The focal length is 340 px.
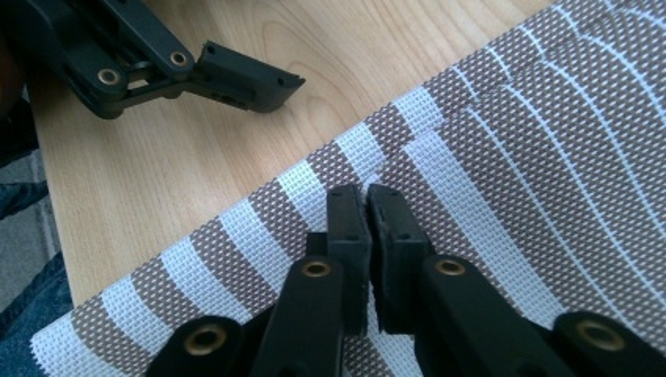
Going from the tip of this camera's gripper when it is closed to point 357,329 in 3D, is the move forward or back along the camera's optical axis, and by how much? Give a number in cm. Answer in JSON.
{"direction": "back", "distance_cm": 3.5}

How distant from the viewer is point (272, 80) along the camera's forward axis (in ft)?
0.427

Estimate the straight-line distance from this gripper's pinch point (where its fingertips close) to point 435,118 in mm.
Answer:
39

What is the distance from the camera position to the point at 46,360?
96 mm

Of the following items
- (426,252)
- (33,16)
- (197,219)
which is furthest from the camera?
(197,219)

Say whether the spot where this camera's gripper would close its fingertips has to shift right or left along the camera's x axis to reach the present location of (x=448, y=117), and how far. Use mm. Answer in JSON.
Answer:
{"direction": "right", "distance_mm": 29}

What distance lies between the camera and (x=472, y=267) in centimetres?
6.9

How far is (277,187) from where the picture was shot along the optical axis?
0.108 metres

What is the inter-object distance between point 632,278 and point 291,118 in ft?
0.433

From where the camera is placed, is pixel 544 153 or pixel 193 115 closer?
pixel 544 153

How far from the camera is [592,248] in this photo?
0.098 meters

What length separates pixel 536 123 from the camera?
0.117m

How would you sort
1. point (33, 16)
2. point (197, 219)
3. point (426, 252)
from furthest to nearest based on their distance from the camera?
point (197, 219), point (33, 16), point (426, 252)

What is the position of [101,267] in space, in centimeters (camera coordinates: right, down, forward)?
(-9.9, 3.4, 14.6)

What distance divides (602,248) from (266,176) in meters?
0.120

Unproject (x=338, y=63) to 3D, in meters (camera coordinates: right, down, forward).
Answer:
(0.003, -0.058, 0.160)

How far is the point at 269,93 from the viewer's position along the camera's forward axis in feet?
0.439

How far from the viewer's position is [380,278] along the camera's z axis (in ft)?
0.258

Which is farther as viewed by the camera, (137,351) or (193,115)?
(193,115)

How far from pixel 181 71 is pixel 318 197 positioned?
0.197 ft

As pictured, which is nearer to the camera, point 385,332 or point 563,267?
point 385,332

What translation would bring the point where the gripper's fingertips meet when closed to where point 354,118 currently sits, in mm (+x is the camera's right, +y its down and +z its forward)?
(1, -37, 38)

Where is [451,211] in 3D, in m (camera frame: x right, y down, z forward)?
(0.035, 0.007, 0.101)

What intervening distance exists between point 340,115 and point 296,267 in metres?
0.095

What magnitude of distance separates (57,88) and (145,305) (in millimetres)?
149

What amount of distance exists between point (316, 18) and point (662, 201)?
15.9 centimetres

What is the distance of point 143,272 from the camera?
0.101 m
